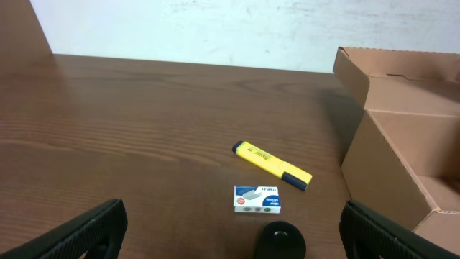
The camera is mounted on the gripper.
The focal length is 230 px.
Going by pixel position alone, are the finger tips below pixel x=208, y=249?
No
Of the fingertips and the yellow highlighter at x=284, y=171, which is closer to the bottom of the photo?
The fingertips
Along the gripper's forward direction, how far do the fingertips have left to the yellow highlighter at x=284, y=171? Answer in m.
About 0.180 metres
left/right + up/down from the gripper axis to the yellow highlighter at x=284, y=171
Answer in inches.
2.7 inches right and 4.4 inches down
